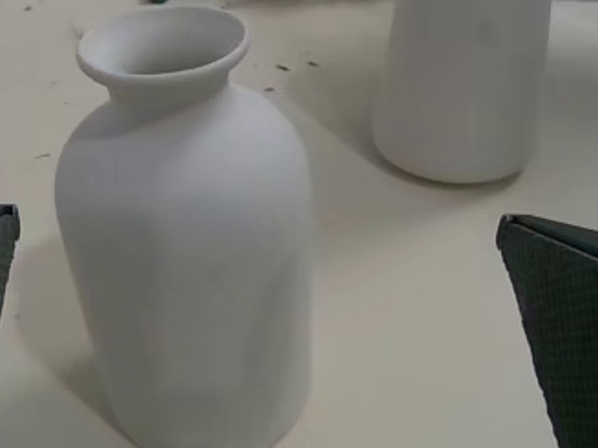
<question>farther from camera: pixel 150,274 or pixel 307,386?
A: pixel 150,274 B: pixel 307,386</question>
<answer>B</answer>
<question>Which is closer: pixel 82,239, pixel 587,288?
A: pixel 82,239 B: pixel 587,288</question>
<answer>B</answer>
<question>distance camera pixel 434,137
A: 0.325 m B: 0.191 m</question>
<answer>A</answer>
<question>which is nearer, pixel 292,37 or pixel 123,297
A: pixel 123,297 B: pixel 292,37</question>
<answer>A</answer>
